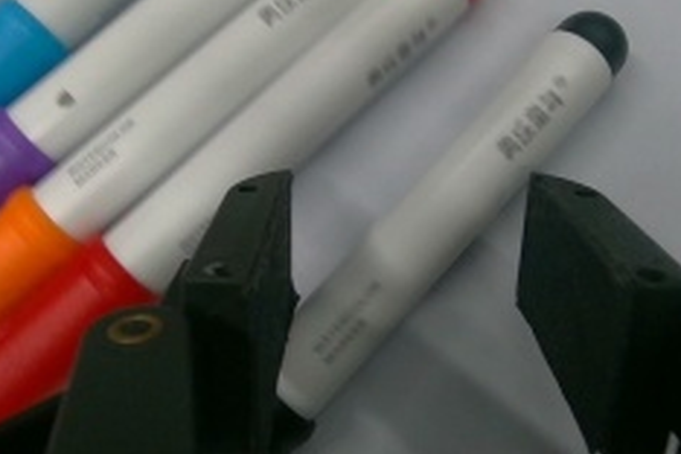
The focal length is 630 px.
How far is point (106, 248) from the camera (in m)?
0.112
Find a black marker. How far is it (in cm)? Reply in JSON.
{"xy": [455, 187], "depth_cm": 11.8}
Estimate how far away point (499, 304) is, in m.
0.117
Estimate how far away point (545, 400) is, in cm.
11.2
